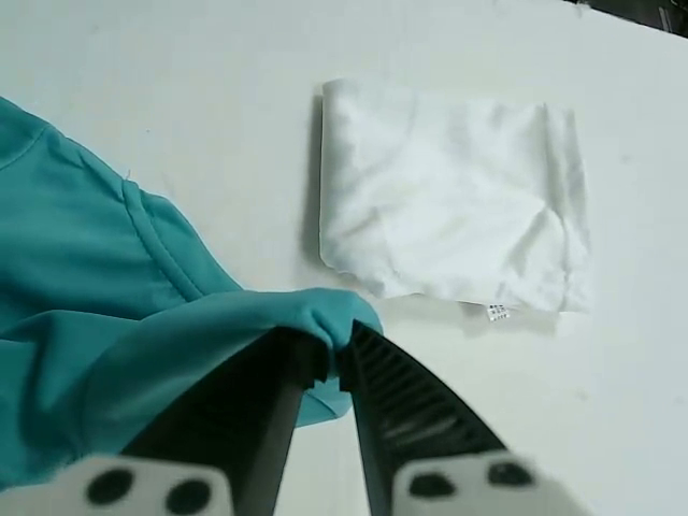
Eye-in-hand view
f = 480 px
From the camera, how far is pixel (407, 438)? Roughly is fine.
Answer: 89 mm
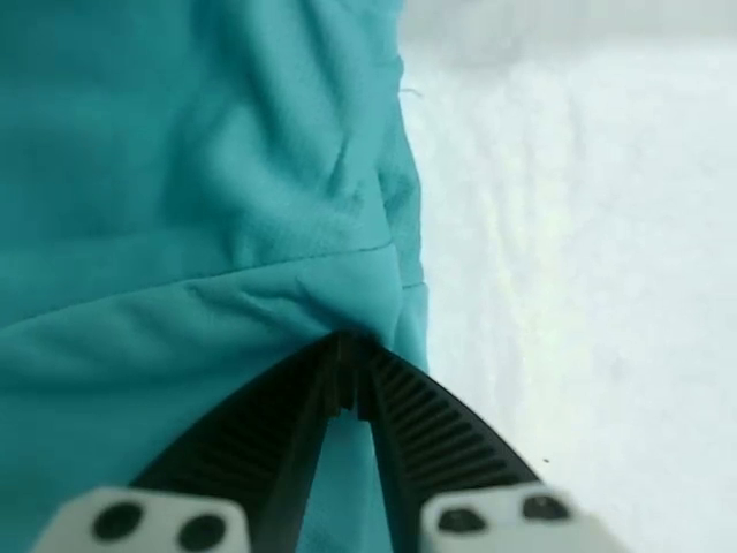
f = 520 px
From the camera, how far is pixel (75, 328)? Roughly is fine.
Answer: 117 mm
